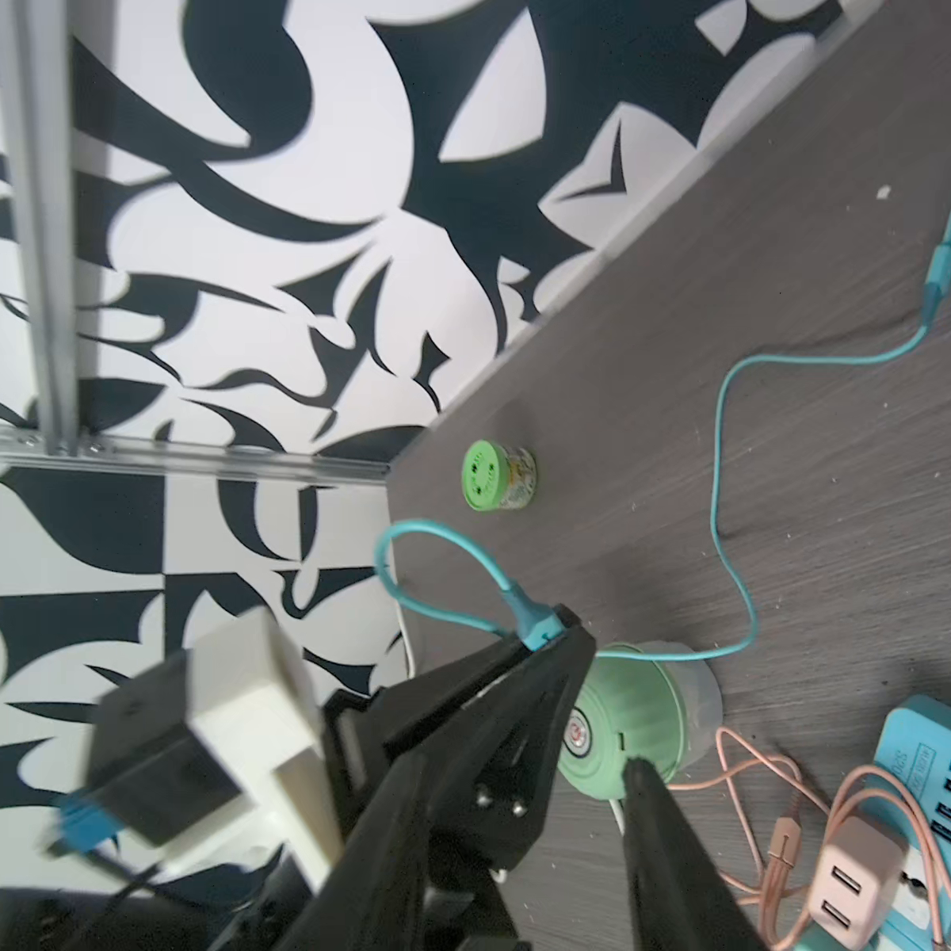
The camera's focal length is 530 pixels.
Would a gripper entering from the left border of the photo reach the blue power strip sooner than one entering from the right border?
no
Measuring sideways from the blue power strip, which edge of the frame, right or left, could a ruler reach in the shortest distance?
right
